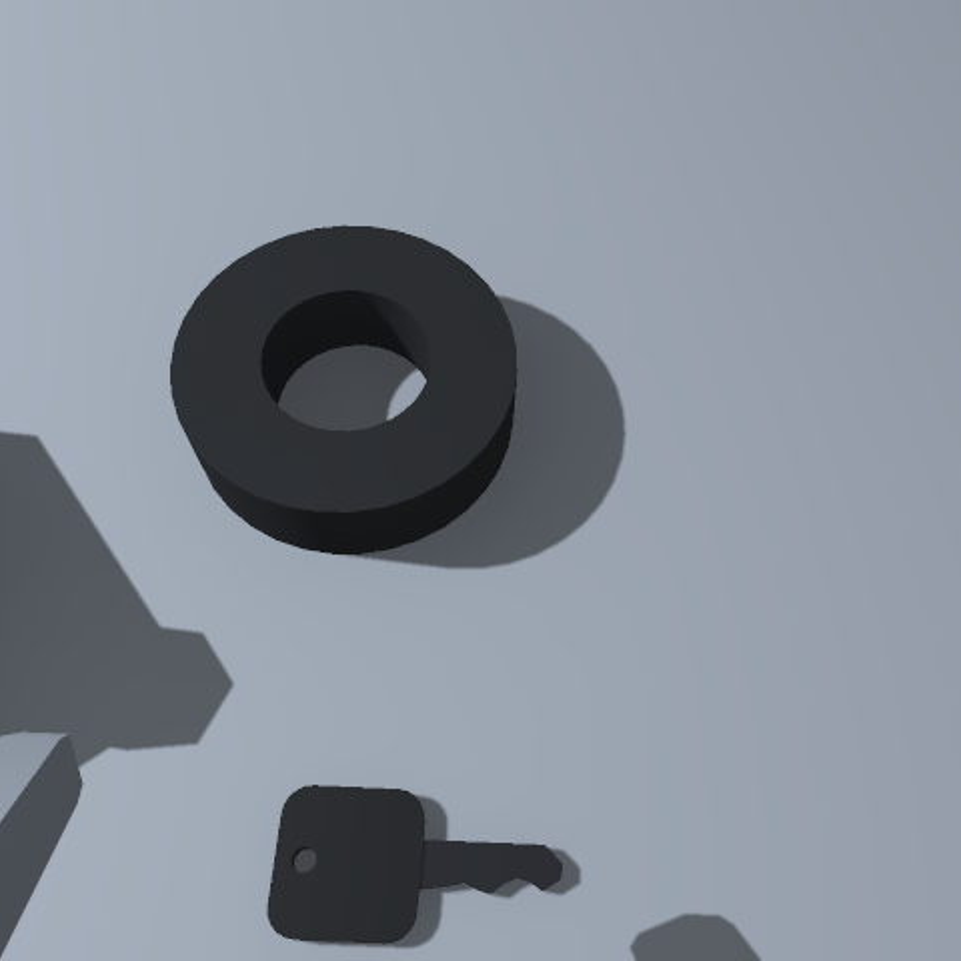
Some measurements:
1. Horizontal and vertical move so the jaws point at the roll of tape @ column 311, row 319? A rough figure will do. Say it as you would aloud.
Left by five centimetres / up by one centimetre
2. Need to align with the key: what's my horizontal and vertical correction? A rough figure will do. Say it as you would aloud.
Left by three centimetres / down by five centimetres
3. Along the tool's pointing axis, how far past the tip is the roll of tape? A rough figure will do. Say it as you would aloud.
Eleven centimetres
